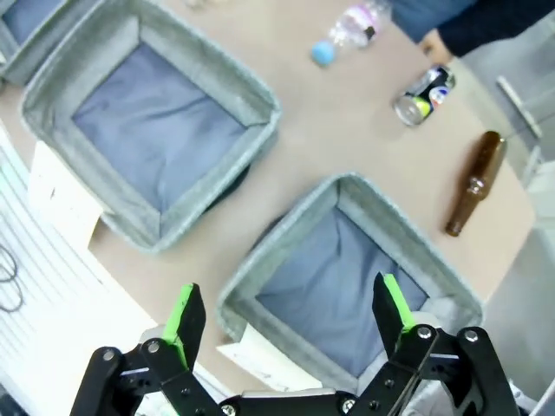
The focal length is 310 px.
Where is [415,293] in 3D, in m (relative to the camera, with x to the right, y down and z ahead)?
(0.203, 0.116, 0.426)

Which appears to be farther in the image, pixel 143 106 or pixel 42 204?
pixel 143 106

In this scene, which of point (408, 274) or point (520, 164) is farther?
point (520, 164)

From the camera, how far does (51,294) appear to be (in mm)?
493

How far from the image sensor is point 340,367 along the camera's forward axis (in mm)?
411

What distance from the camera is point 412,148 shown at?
17.45 inches

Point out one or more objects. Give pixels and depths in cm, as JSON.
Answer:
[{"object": "brown bottle", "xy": [473, 181], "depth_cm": 41.4}]

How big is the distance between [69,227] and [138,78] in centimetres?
22.3

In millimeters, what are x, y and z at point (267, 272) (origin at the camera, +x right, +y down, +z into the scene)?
(-13, 74, 400)

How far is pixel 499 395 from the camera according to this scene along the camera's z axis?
63 millimetres

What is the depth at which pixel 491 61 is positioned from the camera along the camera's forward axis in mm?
1479

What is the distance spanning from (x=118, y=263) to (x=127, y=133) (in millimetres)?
175

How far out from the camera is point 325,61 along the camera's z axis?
0.407 m

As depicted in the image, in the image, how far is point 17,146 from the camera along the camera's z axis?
0.366m

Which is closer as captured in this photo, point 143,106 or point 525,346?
point 143,106

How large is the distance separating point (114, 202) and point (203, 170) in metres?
0.124

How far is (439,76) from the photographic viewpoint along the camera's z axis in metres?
0.406

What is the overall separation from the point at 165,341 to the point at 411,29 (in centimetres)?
71.6
